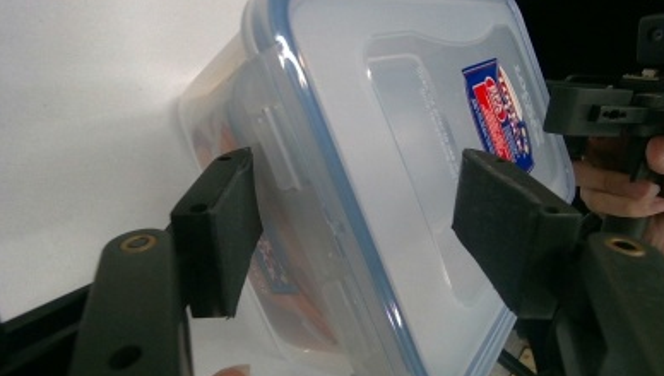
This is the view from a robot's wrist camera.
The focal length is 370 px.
* **farther from viewpoint the point at (507,35) vs the point at (420,282):** The point at (507,35).
* **measured depth of the point at (502,159):** 9.2 cm.
* **the point at (320,64) range from camera:** 8.6 cm.
